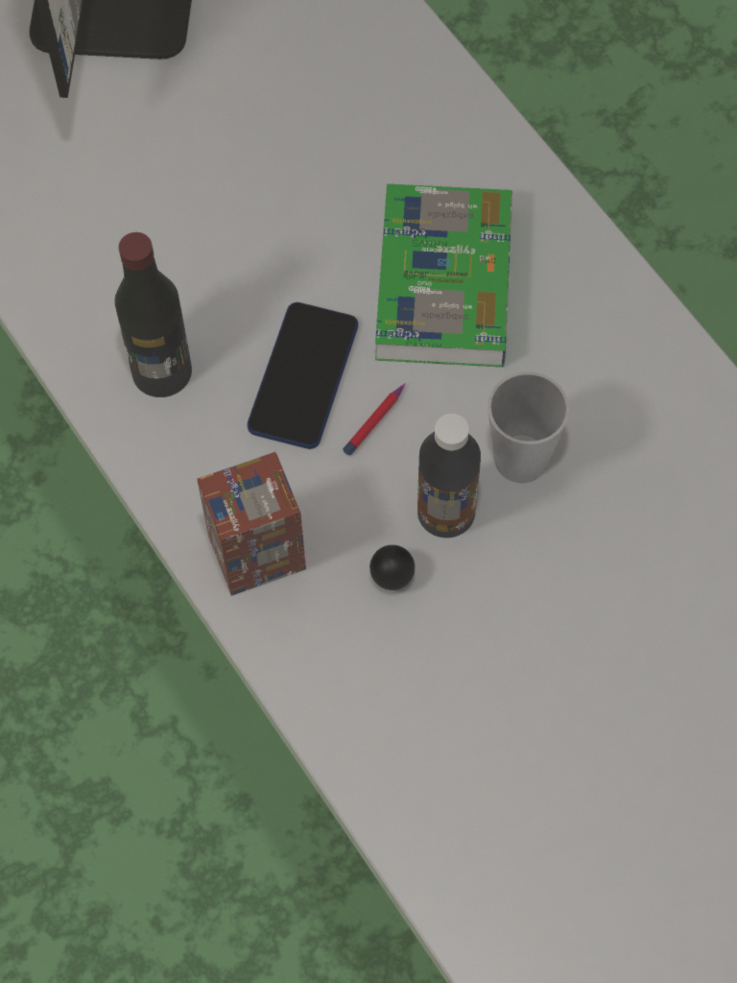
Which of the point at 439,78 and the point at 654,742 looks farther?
the point at 439,78

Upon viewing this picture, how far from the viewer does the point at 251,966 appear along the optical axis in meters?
2.370

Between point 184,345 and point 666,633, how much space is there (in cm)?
53.3

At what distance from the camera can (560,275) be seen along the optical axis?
2.012m

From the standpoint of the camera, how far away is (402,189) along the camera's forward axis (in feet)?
6.617

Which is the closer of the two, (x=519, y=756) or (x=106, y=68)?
(x=519, y=756)

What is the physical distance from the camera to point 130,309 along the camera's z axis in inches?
71.65

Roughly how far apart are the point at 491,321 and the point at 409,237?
0.413 ft

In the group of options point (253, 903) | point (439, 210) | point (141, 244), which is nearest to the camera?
point (141, 244)

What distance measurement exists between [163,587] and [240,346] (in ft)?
2.199

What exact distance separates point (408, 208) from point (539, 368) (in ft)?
0.698

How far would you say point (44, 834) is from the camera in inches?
96.05

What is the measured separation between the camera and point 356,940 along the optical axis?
7.814 ft

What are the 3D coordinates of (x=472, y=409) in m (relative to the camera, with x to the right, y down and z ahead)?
(0.102, -0.081, 1.948)

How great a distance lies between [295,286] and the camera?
79.09 inches

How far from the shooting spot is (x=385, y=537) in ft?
6.203

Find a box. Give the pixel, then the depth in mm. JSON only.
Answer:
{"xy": [252, 523], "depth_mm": 1755}

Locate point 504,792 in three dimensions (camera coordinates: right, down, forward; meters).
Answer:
(0.122, 0.271, 1.784)
